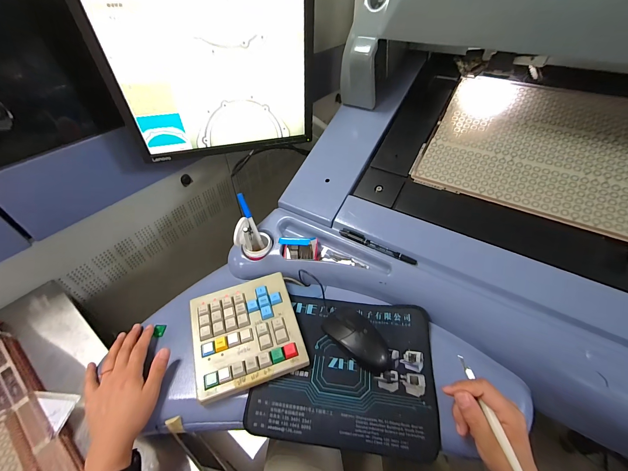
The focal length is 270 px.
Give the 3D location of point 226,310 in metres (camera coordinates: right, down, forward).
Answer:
(-0.140, 0.119, 0.434)

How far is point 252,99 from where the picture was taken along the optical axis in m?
0.56

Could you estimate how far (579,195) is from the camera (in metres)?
0.42

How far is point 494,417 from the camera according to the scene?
297mm

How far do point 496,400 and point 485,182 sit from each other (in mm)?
334

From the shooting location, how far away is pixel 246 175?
103.5 centimetres

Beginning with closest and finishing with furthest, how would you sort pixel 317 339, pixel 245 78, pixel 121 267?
pixel 317 339 → pixel 245 78 → pixel 121 267

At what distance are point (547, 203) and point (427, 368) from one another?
317mm

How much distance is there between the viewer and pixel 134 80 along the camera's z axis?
47.9 cm

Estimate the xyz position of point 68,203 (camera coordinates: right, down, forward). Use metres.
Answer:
(-0.528, -0.068, 0.586)

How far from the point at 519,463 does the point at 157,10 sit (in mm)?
748

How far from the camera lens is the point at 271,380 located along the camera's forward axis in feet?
1.28

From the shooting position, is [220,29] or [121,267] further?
[121,267]

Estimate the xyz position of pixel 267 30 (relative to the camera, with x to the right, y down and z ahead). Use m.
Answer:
(-0.083, -0.364, 0.485)

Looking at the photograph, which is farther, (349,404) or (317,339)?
(317,339)

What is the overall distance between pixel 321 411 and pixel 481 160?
48.5 cm

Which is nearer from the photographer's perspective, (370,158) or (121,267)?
(370,158)

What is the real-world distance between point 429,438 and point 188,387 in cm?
33.5

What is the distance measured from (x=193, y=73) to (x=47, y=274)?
1.921ft

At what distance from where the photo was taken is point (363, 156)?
1.783 feet

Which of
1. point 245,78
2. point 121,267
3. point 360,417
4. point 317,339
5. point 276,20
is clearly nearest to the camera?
point 360,417

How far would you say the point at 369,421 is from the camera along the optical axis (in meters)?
0.36

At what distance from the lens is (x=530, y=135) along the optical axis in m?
0.48
